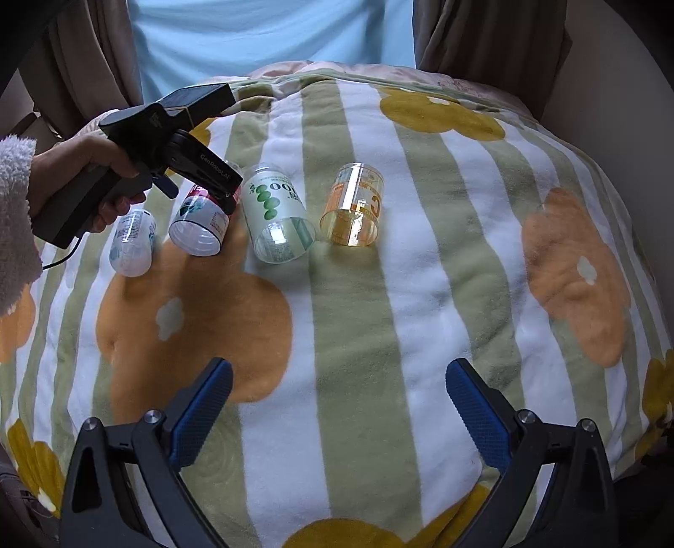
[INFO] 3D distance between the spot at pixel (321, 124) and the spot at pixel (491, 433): 41.2 centimetres
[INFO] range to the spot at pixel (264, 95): 39.7 centimetres
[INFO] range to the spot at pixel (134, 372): 20.0 centimetres
